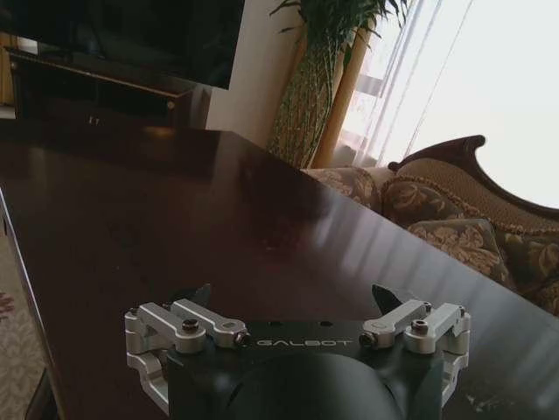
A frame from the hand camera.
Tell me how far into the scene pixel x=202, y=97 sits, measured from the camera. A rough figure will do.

I'd estimate 248 cm.

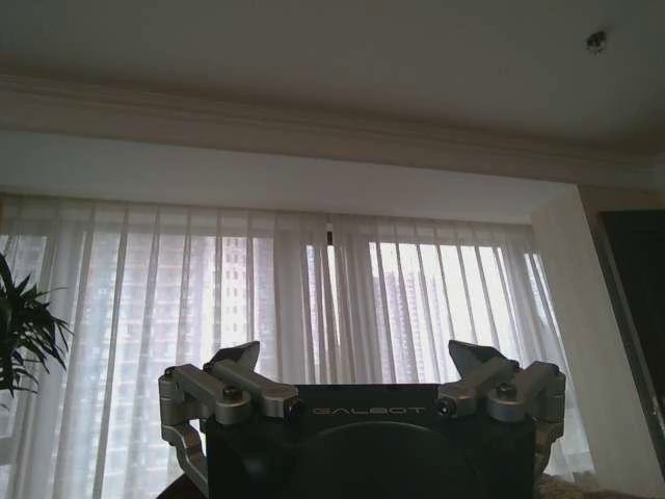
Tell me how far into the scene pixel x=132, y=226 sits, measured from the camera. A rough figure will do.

I'd estimate 254 cm.

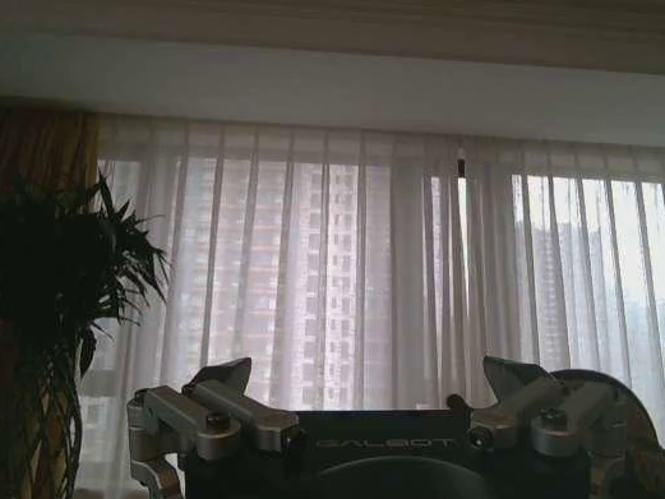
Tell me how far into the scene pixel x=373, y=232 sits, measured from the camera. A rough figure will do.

I'd estimate 268 cm.

